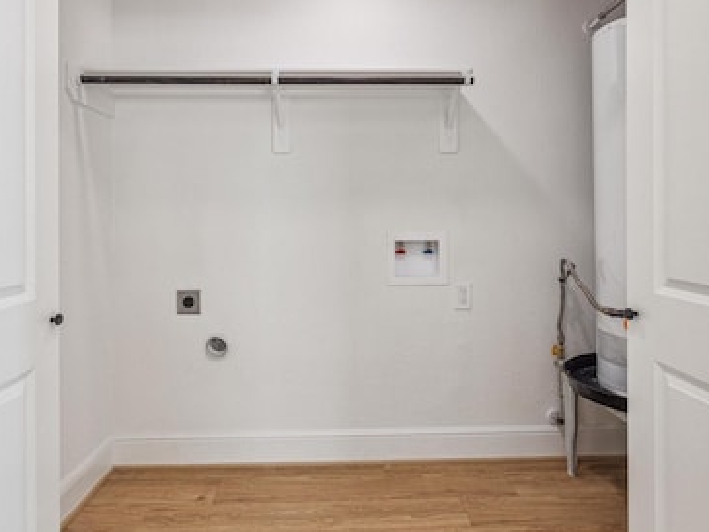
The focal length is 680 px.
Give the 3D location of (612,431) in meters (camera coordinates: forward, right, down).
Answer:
(3.26, 1.20, 0.76)

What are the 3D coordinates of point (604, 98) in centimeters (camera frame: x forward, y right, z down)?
(262, 96, -65)

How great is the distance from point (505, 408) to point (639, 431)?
143cm

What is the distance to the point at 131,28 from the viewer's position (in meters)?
3.05

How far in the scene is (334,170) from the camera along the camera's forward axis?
3.14 metres

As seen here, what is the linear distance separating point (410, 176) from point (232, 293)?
0.99 metres

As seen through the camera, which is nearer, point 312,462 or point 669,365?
point 669,365

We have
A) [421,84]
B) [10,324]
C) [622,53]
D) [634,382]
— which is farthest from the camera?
[421,84]

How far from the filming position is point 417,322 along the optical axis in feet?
10.6

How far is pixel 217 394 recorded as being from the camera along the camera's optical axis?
3193 millimetres

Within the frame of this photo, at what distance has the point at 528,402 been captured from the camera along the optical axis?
128 inches

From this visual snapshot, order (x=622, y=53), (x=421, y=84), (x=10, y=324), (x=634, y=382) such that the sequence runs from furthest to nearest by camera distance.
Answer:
1. (x=421, y=84)
2. (x=622, y=53)
3. (x=634, y=382)
4. (x=10, y=324)

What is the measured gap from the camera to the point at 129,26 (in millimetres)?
3051

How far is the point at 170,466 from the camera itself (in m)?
3.17

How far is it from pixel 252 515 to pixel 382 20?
2208 mm

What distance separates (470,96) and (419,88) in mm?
256

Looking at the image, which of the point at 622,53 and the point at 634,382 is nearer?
the point at 634,382

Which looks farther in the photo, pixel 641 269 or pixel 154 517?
pixel 154 517

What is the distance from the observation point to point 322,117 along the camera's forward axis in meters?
3.11

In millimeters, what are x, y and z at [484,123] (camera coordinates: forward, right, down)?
(3158, 601, -665)

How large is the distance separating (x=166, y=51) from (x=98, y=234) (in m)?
0.90

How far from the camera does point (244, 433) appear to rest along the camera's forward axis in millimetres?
3211

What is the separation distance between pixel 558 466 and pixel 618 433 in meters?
0.35
